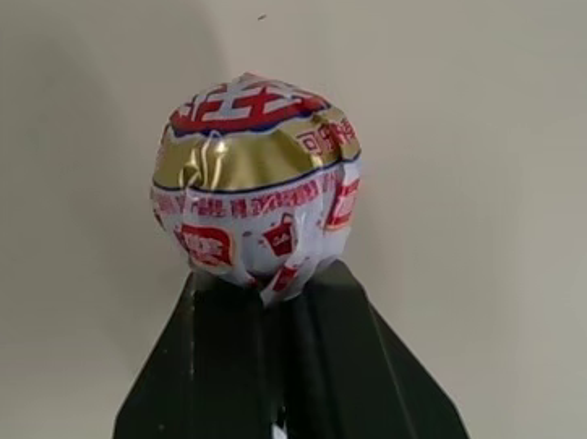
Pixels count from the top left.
Input: Would a 2in slot accommodate the white-and-red wrapped lollipop located at 255,208 widthwise? Yes or no?
Output: yes
Input: What's the distance from my viewpoint to the white-and-red wrapped lollipop located at 255,208? No need to be exact.
Output: 3in
